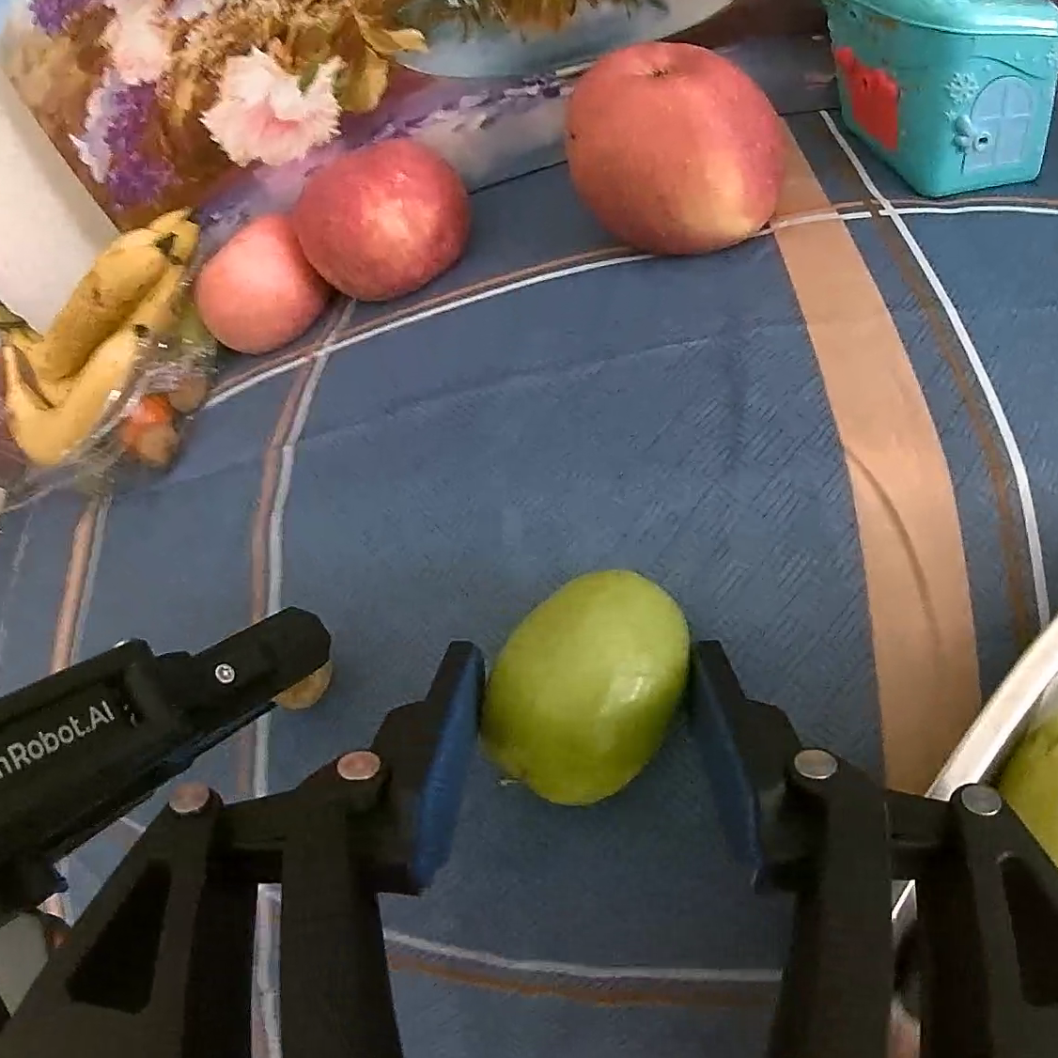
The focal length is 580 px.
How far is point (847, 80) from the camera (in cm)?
15.8
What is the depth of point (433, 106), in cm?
21.1
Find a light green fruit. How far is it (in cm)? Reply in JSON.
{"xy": [587, 691], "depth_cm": 9.9}
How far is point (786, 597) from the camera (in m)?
0.123
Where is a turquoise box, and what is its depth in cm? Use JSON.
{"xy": [949, 89], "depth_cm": 11.6}
